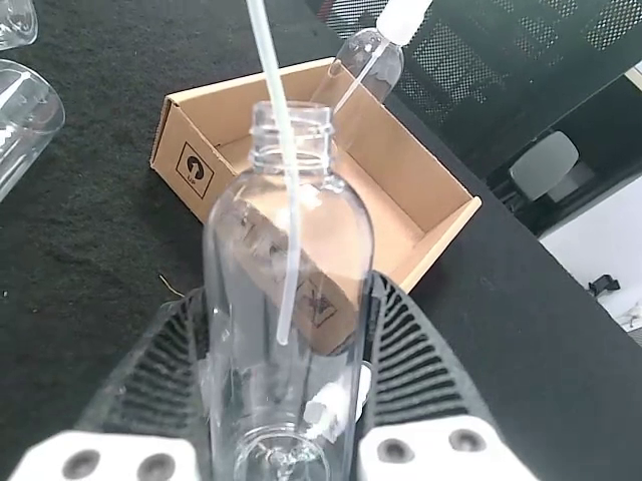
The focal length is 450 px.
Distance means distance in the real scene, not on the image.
distance from the spot at pixel (378, 267) to the spot at pixel (145, 377): 0.219 m
the spot at pixel (610, 260) / the spot at pixel (211, 49) distance: 1.399 m
which farther the spot at pixel (145, 377) or the spot at pixel (211, 49): the spot at pixel (211, 49)
range to the spot at pixel (419, 148): 0.321 m
